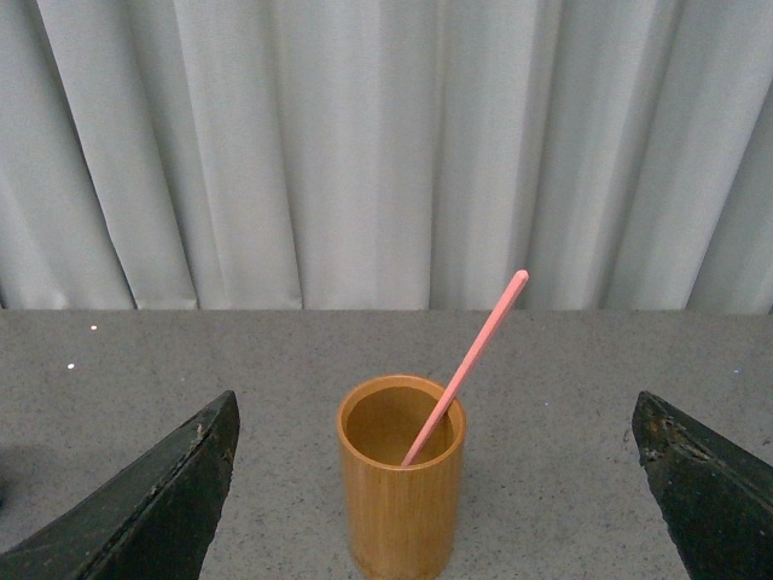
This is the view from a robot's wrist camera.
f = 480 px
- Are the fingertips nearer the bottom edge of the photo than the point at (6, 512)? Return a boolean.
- false
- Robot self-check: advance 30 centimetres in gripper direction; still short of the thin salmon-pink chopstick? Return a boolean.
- false
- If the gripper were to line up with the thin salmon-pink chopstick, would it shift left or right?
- right
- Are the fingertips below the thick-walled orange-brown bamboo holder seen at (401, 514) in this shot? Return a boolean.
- false
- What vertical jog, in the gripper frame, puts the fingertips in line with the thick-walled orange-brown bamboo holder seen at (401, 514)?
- down 18.7 centimetres
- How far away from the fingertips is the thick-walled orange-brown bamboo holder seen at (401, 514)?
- 21.6 centimetres
